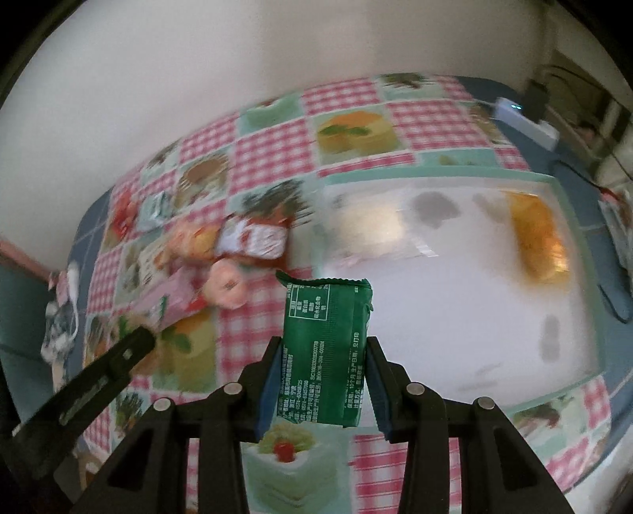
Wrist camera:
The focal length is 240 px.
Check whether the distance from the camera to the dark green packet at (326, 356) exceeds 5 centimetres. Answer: Yes.
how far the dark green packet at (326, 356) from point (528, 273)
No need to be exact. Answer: ~21 centimetres
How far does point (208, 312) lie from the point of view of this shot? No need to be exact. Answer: The depth is 24 centimetres.
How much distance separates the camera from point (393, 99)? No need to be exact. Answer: Somewhere near 29 centimetres.
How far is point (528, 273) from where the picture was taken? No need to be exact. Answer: I'd estimate 17 centimetres.
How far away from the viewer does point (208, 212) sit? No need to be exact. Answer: Estimated at 29 centimetres.
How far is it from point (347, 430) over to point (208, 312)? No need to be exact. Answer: About 18 centimetres, straight-line.
